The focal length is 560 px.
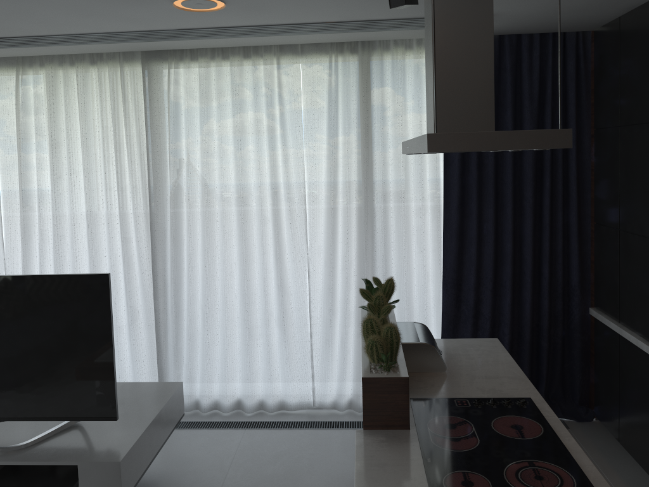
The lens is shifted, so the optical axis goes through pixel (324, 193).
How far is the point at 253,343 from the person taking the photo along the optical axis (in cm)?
393

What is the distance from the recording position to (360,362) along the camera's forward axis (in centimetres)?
389

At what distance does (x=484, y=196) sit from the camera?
147 inches

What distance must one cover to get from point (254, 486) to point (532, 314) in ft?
6.72

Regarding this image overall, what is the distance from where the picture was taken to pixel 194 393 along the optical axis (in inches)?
158

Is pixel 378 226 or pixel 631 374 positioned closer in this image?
pixel 631 374

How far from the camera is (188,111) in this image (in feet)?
12.7

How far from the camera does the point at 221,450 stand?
3481 millimetres

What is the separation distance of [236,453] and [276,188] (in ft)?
5.55

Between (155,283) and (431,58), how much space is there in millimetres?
2602

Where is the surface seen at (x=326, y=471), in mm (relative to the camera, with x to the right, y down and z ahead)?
(13, 1594, 3212)

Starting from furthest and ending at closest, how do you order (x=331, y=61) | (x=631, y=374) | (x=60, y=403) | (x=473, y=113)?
(x=331, y=61) → (x=631, y=374) → (x=60, y=403) → (x=473, y=113)

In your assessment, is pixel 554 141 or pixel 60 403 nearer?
pixel 554 141

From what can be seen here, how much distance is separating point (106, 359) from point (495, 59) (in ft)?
9.49

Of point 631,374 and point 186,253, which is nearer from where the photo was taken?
point 631,374

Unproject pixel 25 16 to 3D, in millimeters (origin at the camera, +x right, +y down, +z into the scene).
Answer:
(-1505, -891, 2813)

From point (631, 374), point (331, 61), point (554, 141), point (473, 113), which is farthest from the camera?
point (331, 61)

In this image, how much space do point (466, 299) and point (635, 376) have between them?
3.50ft

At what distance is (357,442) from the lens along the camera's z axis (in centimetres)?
203

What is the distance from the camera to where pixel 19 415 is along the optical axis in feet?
8.76

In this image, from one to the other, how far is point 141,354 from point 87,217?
3.46ft

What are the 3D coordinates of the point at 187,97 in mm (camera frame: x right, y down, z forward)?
(-943, -661, 3847)

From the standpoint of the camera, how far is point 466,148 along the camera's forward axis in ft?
5.74
